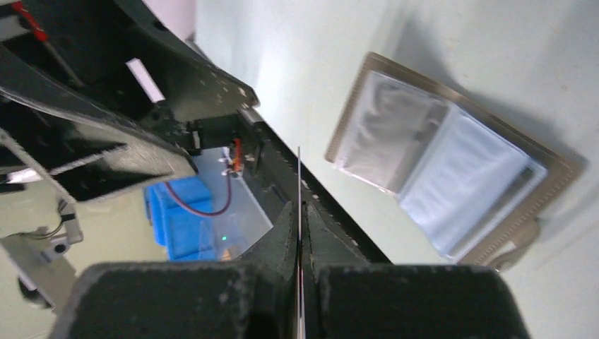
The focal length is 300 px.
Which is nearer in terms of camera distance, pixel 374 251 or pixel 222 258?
pixel 374 251

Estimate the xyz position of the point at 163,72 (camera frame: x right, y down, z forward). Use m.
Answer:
(-0.092, -0.066, 0.201)

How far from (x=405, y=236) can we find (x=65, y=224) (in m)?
0.878

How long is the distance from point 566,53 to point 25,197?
1.016 meters

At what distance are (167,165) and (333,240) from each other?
9.6 centimetres

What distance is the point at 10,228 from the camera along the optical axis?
2.476 feet

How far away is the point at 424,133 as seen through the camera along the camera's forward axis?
236 mm

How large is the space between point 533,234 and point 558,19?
0.124 m

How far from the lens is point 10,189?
1.420 ft

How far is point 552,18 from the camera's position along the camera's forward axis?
16.4 centimetres

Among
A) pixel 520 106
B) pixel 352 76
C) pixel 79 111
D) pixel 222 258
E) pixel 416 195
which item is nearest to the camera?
pixel 79 111

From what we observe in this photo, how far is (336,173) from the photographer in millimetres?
338

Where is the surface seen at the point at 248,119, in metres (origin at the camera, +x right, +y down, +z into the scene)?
(-0.086, -0.083, 0.489)

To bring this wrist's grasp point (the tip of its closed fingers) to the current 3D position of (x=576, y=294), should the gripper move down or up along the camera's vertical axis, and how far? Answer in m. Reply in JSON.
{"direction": "down", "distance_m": 0.055}

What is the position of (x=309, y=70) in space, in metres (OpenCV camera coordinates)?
(0.008, -0.114, 0.346)

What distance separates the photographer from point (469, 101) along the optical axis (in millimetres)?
207

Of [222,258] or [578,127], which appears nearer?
[578,127]

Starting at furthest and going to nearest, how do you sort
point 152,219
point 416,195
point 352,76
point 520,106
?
1. point 152,219
2. point 352,76
3. point 416,195
4. point 520,106

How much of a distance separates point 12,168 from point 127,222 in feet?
4.430

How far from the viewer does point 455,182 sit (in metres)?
0.210

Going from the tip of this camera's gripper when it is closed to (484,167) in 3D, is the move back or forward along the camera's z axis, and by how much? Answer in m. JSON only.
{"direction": "forward", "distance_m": 0.042}

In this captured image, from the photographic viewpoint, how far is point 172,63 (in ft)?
0.638

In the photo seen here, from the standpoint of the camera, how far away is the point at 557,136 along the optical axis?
17.1 centimetres

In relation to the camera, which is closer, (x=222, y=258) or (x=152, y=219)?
(x=222, y=258)

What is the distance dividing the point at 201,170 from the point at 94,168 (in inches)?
23.63

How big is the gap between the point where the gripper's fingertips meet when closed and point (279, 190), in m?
0.298

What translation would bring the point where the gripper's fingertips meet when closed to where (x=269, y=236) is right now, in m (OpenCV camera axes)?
(-0.010, 0.004, -0.053)
